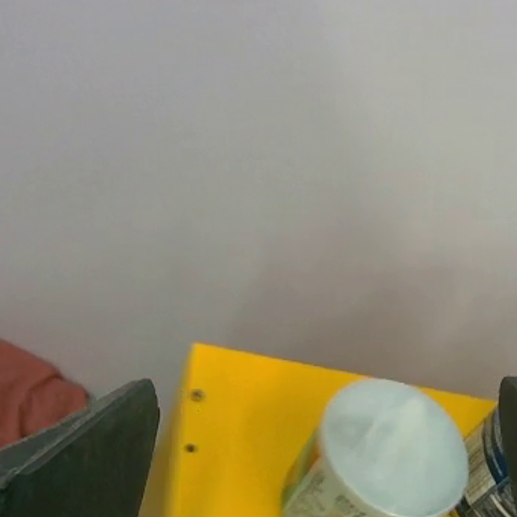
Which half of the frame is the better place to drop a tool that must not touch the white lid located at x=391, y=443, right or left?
left
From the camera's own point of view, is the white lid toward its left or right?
right
